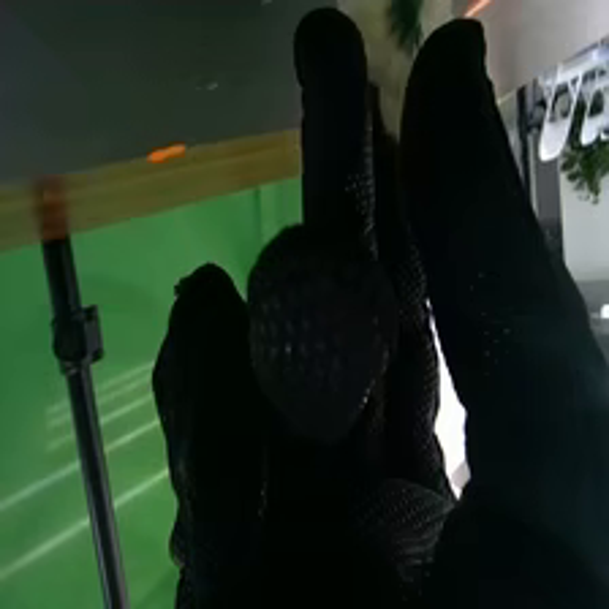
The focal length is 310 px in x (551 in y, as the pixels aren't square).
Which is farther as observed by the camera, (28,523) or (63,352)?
(28,523)

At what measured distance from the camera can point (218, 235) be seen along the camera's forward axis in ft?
3.986

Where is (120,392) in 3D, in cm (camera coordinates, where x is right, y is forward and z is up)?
(-62.0, 101.5, -16.9)

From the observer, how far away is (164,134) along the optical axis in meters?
0.172

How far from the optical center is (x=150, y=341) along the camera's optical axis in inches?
41.96

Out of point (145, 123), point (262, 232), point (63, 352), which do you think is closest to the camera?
point (145, 123)

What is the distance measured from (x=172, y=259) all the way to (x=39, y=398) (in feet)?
1.484

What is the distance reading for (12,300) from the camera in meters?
0.896

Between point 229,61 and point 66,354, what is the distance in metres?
0.251

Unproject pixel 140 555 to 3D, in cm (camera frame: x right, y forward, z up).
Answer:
(-57.7, 104.9, -49.2)

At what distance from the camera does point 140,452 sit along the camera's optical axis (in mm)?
1046

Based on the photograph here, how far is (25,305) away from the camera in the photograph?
0.911 m

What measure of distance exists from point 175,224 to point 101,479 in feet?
2.970

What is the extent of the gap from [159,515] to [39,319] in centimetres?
51.4

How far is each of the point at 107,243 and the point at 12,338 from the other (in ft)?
0.953

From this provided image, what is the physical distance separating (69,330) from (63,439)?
2.943ft

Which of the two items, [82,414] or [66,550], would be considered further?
[66,550]

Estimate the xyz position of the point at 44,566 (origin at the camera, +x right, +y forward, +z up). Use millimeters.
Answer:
(-800, 929, -453)

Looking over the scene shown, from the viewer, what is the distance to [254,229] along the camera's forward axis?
130.7 centimetres

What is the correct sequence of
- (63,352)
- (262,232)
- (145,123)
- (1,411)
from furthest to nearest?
(262,232)
(1,411)
(63,352)
(145,123)

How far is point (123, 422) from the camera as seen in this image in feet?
3.343

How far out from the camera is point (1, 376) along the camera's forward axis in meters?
0.884

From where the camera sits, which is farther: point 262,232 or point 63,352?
point 262,232
